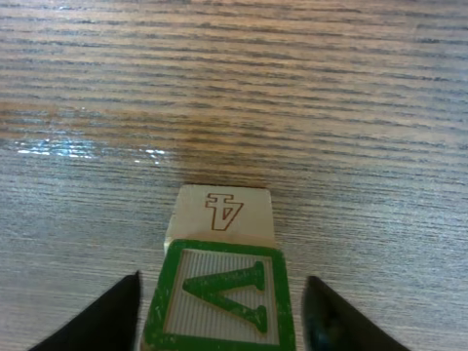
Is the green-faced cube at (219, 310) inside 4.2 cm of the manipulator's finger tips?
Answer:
yes
